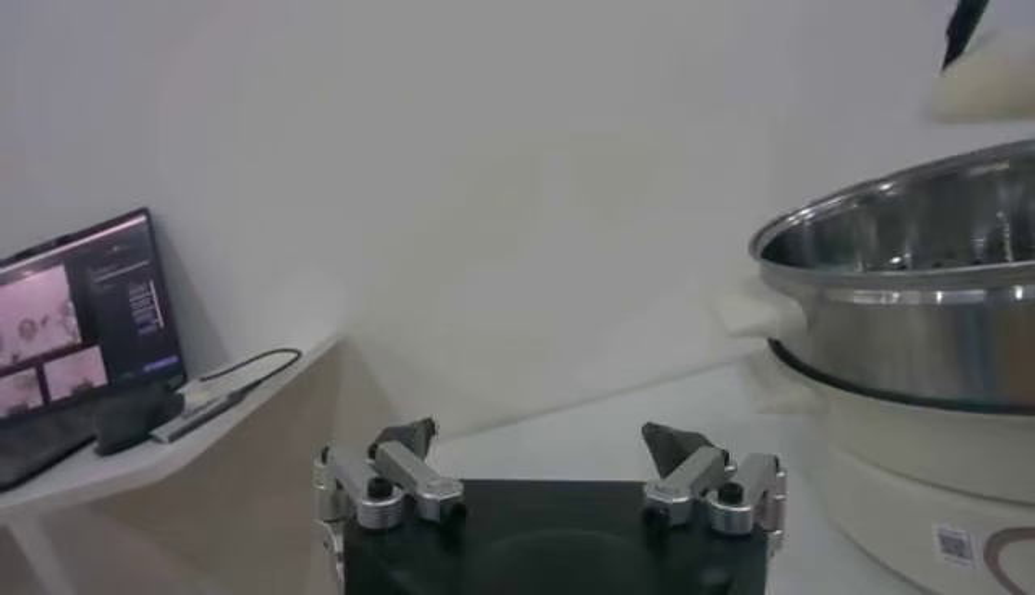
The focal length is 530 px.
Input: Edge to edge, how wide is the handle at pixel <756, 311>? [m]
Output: approx. 0.045 meters
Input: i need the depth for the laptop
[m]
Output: approx. 0.734 meters
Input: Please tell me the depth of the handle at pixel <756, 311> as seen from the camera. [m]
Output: approx. 0.345 meters
